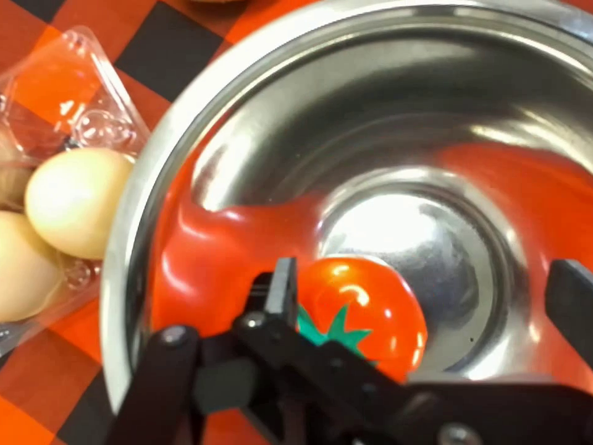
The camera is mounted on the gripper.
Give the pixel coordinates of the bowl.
x=427, y=73
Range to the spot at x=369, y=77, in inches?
6.2 in
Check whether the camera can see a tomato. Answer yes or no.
yes
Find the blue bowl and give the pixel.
not in view
